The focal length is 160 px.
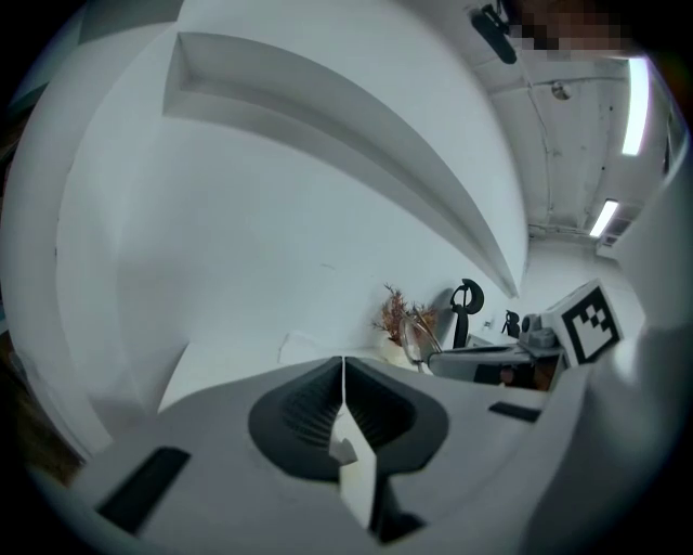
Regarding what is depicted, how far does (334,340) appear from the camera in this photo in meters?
0.539

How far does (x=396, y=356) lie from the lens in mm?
528

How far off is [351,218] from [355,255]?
116 millimetres

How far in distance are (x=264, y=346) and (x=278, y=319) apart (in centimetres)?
9.6

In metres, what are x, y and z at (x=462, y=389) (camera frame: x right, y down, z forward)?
(0.053, 0.051, 0.056)

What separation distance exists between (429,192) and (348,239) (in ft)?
1.533

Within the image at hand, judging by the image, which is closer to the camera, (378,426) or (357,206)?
(378,426)

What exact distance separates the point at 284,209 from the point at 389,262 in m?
0.399

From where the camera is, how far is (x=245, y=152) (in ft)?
0.990

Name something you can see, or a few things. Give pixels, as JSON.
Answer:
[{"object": "glasses", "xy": [417, 338]}]

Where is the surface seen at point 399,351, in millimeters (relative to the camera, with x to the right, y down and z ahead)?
(183, 260, 526)

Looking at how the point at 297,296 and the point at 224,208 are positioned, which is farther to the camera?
the point at 297,296

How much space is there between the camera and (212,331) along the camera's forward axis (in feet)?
1.142

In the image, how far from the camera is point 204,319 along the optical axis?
0.333m

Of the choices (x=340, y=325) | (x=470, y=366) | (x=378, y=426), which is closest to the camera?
(x=378, y=426)

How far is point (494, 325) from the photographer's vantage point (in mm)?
2082

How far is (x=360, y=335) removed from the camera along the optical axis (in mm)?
593

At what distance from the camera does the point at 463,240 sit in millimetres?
886
